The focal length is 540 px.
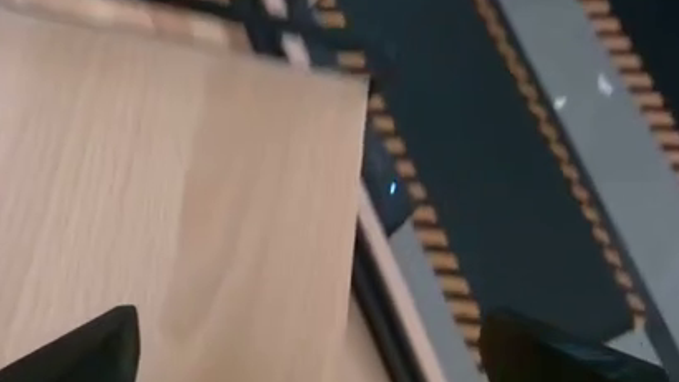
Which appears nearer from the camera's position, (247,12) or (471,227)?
(247,12)

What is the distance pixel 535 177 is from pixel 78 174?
4.415 ft

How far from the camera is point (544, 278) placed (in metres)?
1.347

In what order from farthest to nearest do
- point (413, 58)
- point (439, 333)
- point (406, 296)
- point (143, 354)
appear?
point (413, 58) > point (439, 333) > point (406, 296) > point (143, 354)

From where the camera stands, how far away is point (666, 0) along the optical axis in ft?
5.844

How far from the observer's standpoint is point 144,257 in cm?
22.5

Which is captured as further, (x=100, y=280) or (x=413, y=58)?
(x=413, y=58)

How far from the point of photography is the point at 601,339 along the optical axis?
4.469 feet

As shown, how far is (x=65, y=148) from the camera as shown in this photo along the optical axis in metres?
0.229

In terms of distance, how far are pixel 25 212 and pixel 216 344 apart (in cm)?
10.0

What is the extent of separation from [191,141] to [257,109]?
37 millimetres

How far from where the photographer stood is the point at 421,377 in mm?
365

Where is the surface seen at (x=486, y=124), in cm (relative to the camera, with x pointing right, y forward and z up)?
(36.3, 143.3, 16.4)

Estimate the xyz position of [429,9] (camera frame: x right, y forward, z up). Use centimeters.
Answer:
(23.1, 150.6, 47.9)

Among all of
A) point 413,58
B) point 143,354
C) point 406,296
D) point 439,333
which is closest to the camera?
point 143,354

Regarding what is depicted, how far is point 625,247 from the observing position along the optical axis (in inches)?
58.26

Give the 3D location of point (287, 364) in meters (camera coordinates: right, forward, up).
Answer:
(-0.023, 0.229, -0.076)

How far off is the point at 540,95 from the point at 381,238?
128.6cm

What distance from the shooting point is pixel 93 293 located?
0.699 feet

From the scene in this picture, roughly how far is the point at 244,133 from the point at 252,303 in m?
0.082

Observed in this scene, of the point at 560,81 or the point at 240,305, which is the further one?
the point at 560,81

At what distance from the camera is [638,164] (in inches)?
61.84

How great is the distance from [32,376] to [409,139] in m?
1.303
